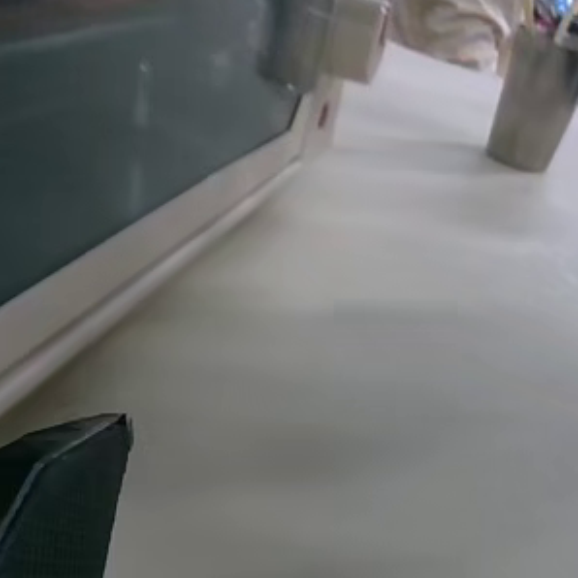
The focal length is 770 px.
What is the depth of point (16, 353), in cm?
18.4
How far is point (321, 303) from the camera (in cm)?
31.8
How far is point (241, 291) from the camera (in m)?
0.31
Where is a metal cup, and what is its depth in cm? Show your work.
Position in the image: (547, 76)
Endpoints: (520, 170), (558, 45)
Span in the image = √((558 − 520)² + (170 − 45)²) = 131 px
Actual span ≈ 7.9 cm
Depth = focal length × actual span ÷ span in the image = 770 × 7.9 ÷ 131 = 46.4 cm
